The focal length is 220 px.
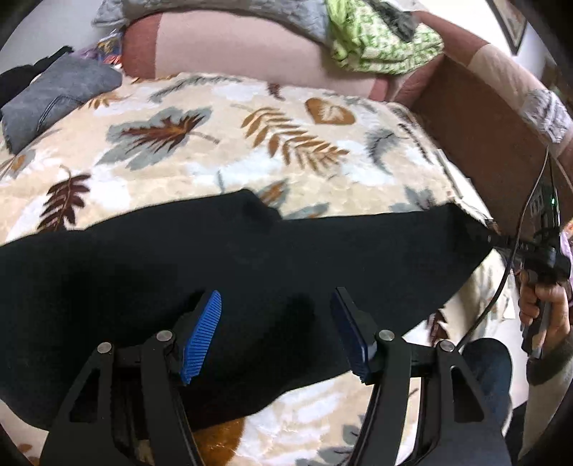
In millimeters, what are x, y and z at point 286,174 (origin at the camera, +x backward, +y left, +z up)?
(-237, -12, 66)

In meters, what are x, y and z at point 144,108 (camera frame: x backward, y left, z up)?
(-0.251, 0.199, 0.191)

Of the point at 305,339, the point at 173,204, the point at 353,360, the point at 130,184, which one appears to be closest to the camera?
the point at 353,360

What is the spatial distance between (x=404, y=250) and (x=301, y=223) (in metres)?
0.110

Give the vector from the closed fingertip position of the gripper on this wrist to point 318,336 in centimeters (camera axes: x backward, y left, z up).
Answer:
(-0.2, -2.9, -3.3)

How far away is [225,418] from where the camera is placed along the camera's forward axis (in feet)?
0.307

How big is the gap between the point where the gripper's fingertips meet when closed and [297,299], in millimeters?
20

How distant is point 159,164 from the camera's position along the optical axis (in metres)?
0.196

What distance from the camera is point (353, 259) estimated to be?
0.169 meters

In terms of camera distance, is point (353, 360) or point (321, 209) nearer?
point (353, 360)

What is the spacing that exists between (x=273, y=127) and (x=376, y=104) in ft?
1.557

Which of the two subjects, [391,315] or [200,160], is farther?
[200,160]

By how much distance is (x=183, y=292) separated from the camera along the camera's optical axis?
0.120m

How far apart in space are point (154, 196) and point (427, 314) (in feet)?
0.909

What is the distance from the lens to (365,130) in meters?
0.388

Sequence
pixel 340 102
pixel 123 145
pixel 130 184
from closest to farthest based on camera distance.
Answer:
pixel 130 184
pixel 123 145
pixel 340 102

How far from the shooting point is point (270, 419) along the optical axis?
10.4 cm

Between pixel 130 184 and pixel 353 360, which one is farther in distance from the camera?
pixel 130 184

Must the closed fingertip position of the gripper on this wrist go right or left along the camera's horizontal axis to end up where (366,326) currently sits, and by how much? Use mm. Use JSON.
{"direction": "right", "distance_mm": 38}

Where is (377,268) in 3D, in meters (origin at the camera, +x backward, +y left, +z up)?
(-0.171, -0.086, -0.029)

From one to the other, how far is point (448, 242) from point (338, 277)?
0.594 ft

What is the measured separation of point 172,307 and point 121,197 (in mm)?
122

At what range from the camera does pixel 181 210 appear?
148mm

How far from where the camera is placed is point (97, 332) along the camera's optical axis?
0.091 metres

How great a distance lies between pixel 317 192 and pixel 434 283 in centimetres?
16.2

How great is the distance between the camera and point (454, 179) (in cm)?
39.9

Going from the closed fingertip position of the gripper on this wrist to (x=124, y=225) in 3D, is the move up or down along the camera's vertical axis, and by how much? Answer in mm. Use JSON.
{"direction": "up", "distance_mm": 41}
